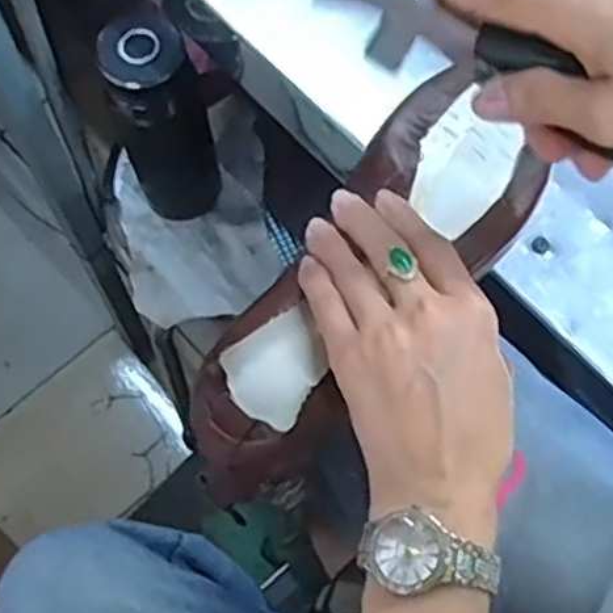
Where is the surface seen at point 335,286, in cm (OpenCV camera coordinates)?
(1.3, -0.8, 36.1)

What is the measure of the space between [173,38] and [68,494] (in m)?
0.801

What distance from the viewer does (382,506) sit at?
332mm

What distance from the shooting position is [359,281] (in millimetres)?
356

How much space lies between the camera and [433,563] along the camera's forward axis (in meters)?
0.302

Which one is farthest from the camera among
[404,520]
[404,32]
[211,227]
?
[211,227]

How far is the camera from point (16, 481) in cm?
122.0

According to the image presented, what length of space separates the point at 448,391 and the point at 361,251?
0.274ft

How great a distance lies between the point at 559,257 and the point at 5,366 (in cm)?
98.5

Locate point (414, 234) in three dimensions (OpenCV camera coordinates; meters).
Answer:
(0.048, -0.032, 0.375)

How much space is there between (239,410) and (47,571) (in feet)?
0.597

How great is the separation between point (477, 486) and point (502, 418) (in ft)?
0.095

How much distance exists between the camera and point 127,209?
841 mm

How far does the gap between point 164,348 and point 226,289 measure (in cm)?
12.6

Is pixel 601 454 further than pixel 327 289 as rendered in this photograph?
Yes

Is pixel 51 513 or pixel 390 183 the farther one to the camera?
pixel 51 513

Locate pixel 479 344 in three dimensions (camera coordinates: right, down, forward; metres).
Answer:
(0.069, 0.015, 0.330)

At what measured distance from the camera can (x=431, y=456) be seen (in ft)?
1.058

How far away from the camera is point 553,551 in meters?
0.467

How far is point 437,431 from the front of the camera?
1.057 ft

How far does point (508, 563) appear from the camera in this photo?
478mm

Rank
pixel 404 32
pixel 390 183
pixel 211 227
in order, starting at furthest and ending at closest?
pixel 211 227 → pixel 390 183 → pixel 404 32
